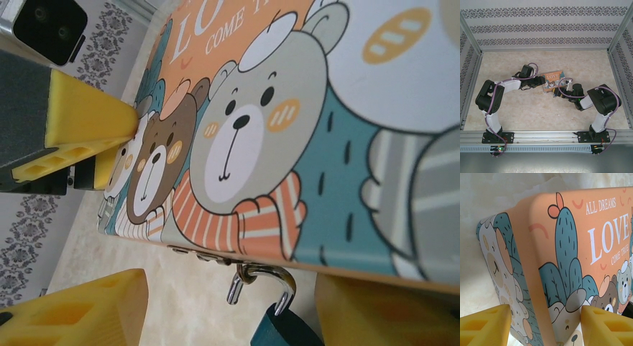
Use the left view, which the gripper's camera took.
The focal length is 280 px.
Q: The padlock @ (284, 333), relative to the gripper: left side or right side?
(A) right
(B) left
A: A
